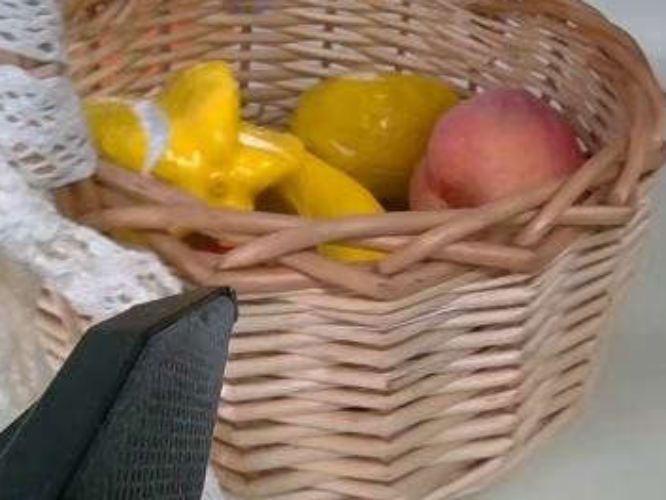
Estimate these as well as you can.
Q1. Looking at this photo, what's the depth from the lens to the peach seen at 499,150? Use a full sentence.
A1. Seen from the camera, the peach seen at 499,150 lies at a depth of 10 in.

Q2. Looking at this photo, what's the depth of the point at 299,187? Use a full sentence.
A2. Seen from the camera, the point at 299,187 lies at a depth of 11 in.

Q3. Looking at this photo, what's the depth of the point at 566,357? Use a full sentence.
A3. Seen from the camera, the point at 566,357 lies at a depth of 8 in.

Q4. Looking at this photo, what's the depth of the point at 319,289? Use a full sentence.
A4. Seen from the camera, the point at 319,289 lies at a depth of 6 in.

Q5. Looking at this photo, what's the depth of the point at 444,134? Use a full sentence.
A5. Seen from the camera, the point at 444,134 lies at a depth of 10 in.

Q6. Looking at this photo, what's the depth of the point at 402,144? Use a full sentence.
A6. Seen from the camera, the point at 402,144 lies at a depth of 12 in.

